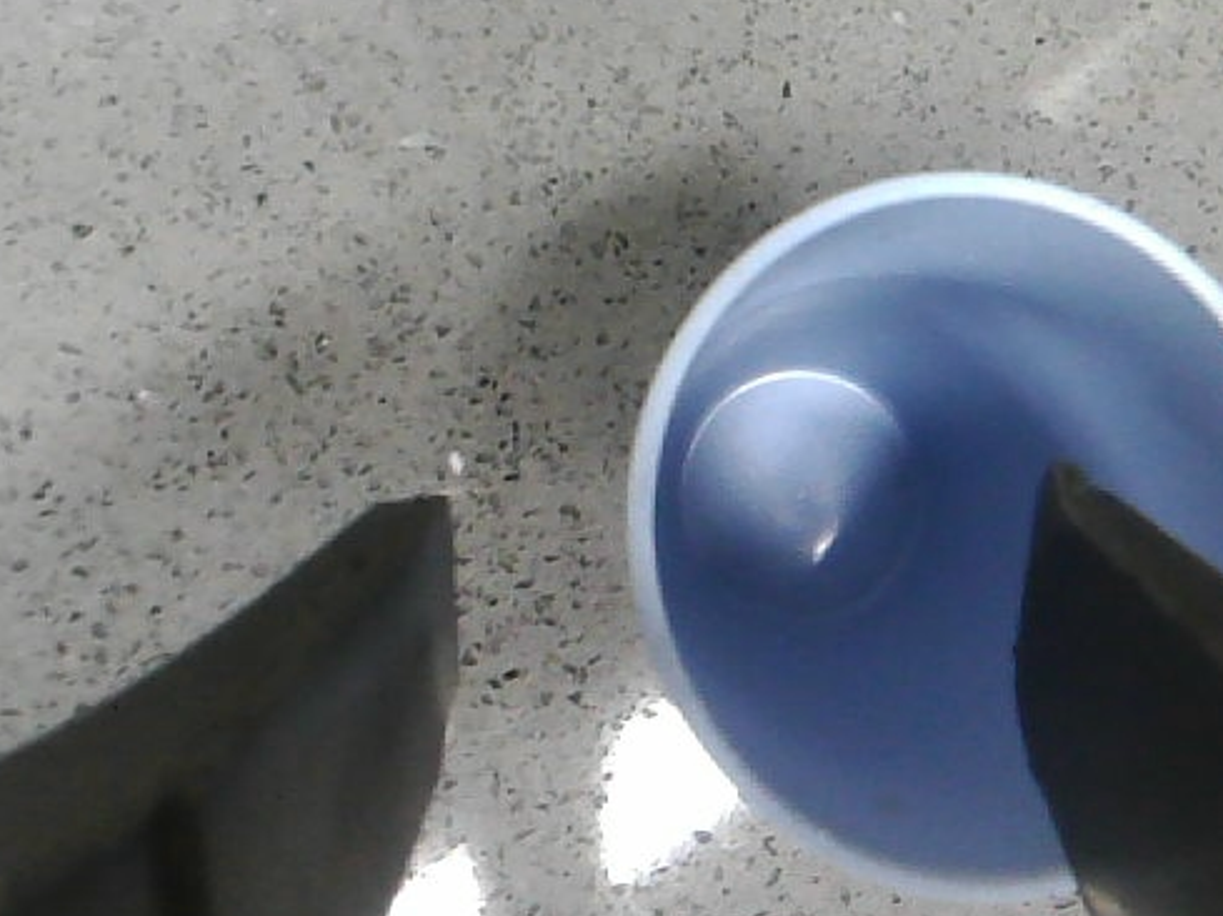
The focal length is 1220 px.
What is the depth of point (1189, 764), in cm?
8.5
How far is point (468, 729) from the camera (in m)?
0.223
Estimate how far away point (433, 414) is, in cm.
23.0
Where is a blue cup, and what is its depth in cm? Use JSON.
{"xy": [864, 406], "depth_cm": 23.8}
